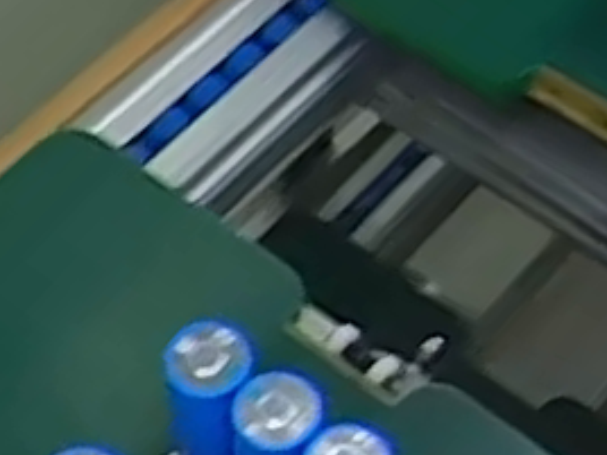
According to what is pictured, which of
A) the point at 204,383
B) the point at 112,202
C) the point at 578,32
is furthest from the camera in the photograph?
the point at 578,32

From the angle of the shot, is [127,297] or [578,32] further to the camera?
[578,32]

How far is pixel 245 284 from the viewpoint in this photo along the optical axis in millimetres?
936

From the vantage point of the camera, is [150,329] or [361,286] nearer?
[150,329]

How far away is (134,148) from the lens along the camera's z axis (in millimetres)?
1040

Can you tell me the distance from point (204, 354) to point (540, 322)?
0.734 m

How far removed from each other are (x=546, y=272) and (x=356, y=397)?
24.54 inches

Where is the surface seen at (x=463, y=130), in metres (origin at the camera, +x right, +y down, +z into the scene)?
(0.121, -0.074, 1.131)

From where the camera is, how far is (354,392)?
853mm

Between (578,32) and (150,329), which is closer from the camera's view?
(150,329)

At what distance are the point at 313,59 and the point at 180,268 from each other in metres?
0.193

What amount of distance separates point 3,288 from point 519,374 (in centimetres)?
61.9

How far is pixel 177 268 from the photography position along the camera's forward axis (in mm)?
938

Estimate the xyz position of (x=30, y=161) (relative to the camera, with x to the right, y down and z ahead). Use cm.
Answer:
(-16.9, -4.1, 93.6)

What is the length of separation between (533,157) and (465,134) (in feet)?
0.192

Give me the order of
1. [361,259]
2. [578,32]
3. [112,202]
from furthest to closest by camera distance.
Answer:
[361,259]
[578,32]
[112,202]

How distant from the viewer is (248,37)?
1051 mm

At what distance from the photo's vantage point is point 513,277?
4.849 ft

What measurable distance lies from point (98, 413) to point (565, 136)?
385mm

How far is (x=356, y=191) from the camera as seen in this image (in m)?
1.477

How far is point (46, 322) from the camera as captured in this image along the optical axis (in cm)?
95.9

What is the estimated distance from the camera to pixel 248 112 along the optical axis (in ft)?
3.523

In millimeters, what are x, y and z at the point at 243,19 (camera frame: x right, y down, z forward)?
(-42, -146, 1047)
